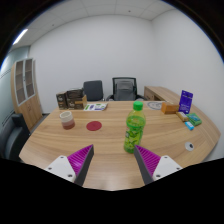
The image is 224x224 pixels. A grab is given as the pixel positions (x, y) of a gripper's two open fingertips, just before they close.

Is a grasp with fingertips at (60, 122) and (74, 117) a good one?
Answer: Yes

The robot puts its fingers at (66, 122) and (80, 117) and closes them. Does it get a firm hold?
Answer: No

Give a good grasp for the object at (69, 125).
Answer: [[60, 121], [73, 116]]

